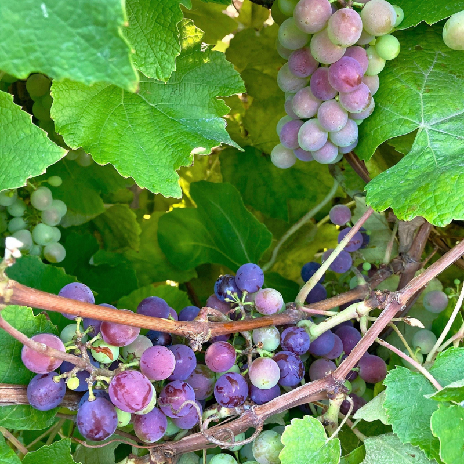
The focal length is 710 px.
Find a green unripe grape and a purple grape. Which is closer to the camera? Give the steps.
Green unripe grape: at (374, 61), depth ≈ 34.8 cm
Purple grape: at (97, 419), depth ≈ 28.6 cm
Comparison: 28.6 < 34.8
Answer: purple grape
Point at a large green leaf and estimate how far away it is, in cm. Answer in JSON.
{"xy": [152, 117], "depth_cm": 34.7}
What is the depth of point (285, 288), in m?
0.437
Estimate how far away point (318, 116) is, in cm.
35.3
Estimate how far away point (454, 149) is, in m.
0.344
